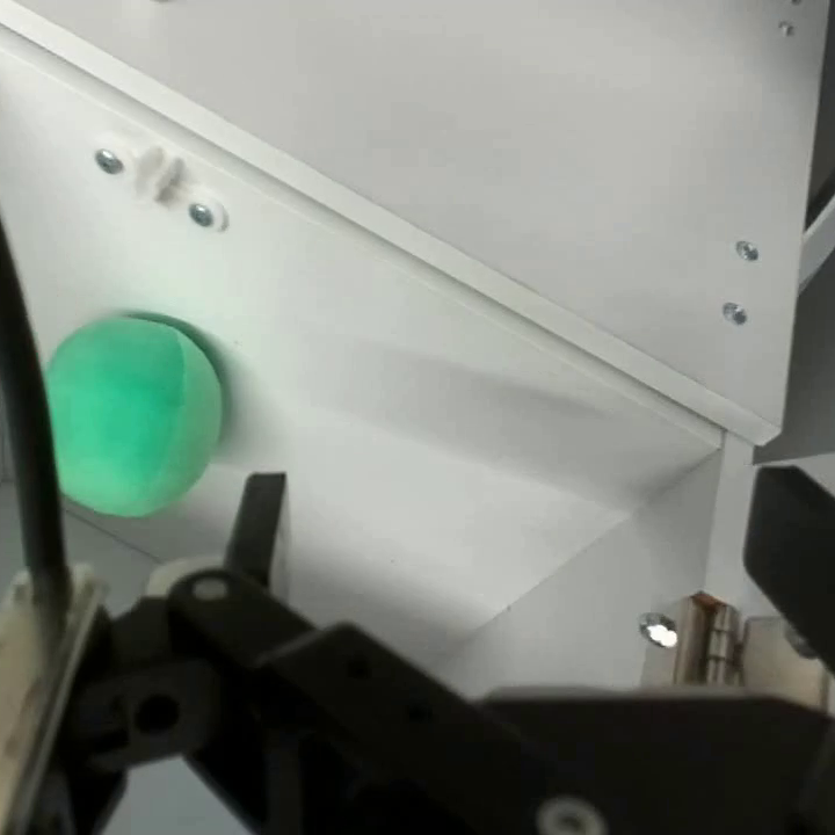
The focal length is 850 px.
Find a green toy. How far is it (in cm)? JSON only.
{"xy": [136, 415], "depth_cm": 26.5}
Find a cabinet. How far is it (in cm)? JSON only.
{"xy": [372, 382], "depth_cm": 27.7}
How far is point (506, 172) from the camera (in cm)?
25.6
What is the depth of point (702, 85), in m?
0.313
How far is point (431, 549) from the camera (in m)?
0.333
